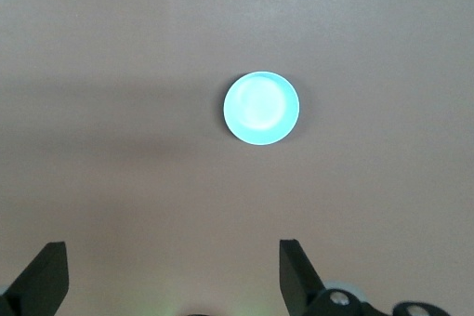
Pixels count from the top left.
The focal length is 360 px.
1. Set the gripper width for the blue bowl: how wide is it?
12.1 cm
